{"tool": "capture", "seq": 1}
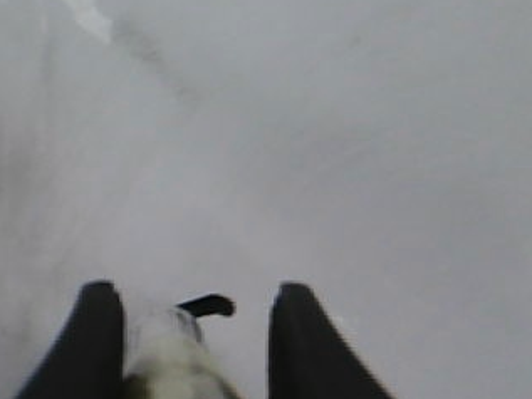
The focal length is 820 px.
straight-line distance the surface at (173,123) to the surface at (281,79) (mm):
27
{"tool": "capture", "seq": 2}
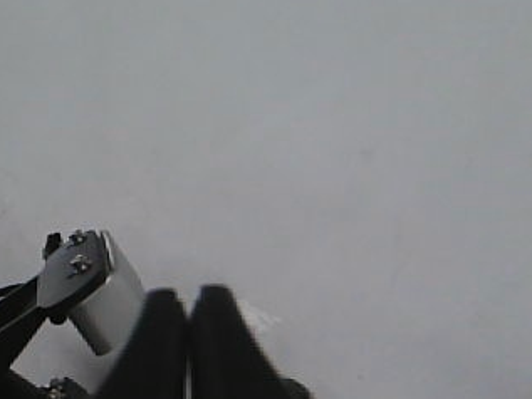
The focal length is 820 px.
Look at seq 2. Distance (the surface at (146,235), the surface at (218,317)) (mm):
326
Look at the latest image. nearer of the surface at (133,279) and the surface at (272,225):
surface at (133,279)
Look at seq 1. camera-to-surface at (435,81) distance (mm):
178
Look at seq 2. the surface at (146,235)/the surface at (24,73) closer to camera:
surface at (146,235)
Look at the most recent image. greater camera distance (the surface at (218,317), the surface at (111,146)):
surface at (111,146)
